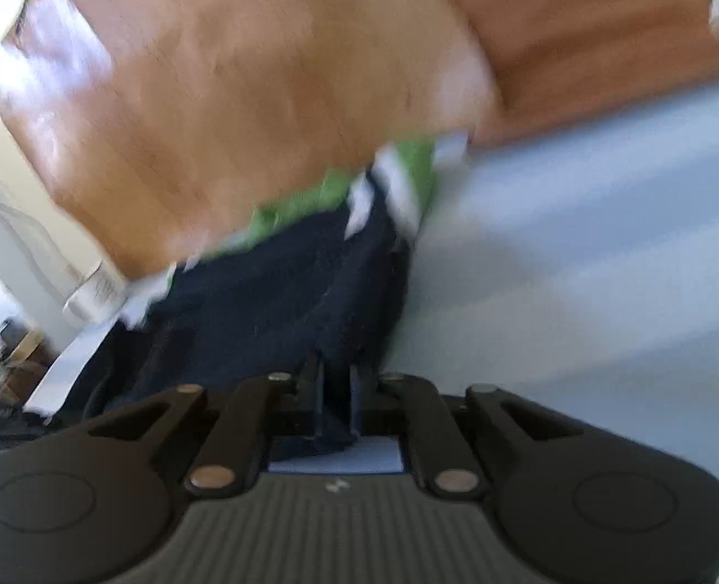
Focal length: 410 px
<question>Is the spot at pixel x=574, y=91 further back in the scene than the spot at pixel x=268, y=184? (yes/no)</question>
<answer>no</answer>
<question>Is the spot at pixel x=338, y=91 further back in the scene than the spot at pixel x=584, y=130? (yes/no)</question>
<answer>yes</answer>
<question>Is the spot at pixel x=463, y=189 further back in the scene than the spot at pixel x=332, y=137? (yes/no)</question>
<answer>no</answer>
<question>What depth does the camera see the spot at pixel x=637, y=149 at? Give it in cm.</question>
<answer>24.0 centimeters</answer>
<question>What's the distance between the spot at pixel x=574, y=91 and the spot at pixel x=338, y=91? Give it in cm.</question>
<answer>27.4 centimeters</answer>
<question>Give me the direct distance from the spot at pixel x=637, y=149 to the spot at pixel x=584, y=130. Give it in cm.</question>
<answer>7.5 centimeters</answer>
